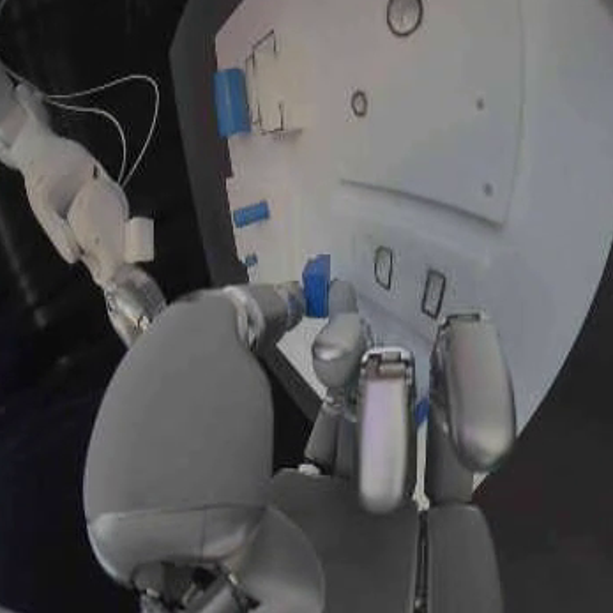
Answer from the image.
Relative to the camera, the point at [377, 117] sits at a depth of 5 in.
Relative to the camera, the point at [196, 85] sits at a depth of 14 in.
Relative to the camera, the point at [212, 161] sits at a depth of 16 in.
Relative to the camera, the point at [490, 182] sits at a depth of 3 in.
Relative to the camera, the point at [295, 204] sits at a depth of 9 in.
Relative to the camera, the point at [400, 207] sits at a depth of 5 in.
